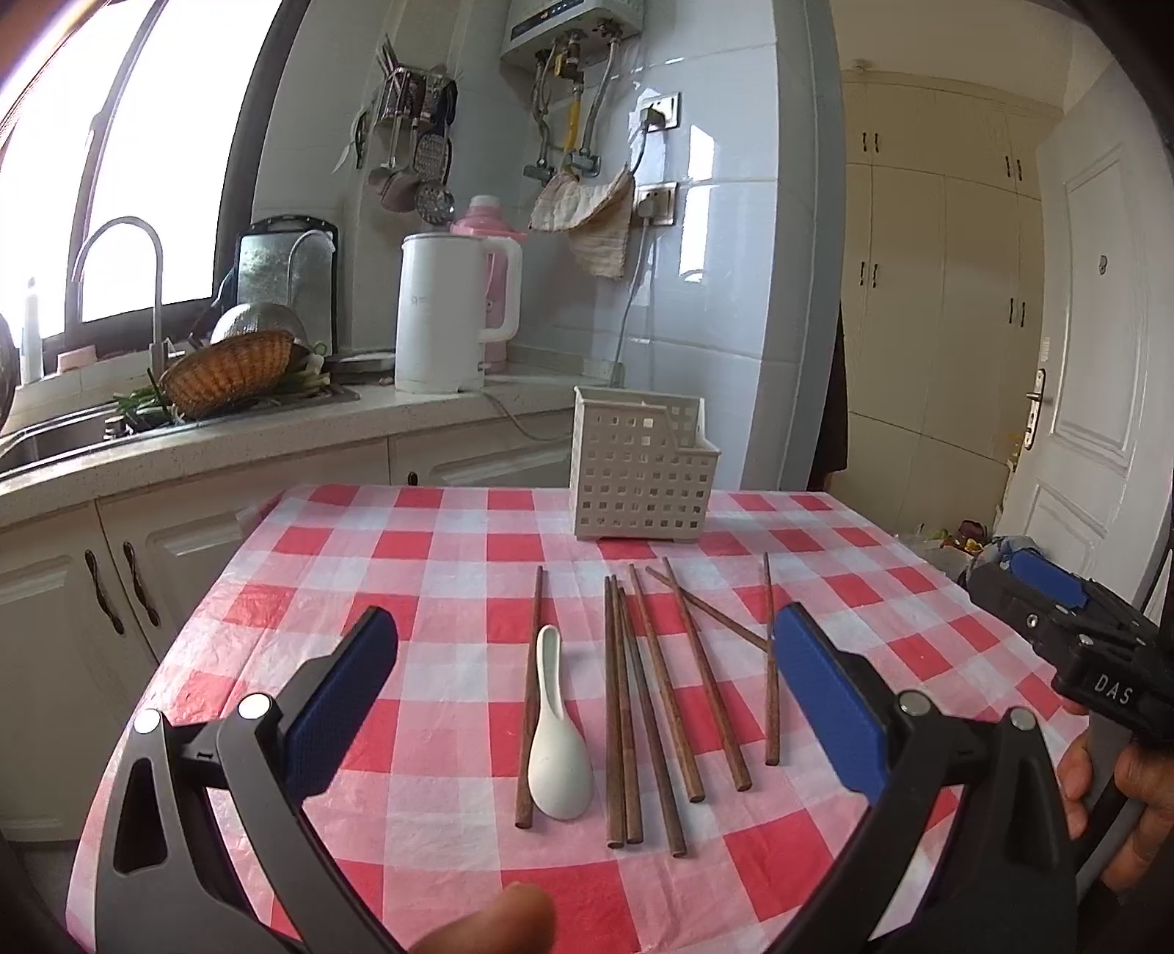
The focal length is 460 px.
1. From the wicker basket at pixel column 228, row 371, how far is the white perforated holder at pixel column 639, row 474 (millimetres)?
A string stretched from the wicker basket at pixel column 228, row 371 to the white perforated holder at pixel column 639, row 474 would measure 522 millimetres.
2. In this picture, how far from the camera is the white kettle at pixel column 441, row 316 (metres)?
The white kettle at pixel column 441, row 316 has a depth from the camera of 0.619 metres.
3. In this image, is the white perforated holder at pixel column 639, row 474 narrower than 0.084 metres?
no
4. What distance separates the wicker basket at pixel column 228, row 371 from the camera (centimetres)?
The depth of the wicker basket at pixel column 228, row 371 is 43.0 centimetres.
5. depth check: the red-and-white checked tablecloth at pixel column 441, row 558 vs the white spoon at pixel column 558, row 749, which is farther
Comparing how far the red-and-white checked tablecloth at pixel column 441, row 558 and the white spoon at pixel column 558, row 749 are from the camera, the farther is the red-and-white checked tablecloth.
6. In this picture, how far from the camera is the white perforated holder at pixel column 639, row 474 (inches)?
In camera coordinates, the white perforated holder at pixel column 639, row 474 has a depth of 17.7 inches.
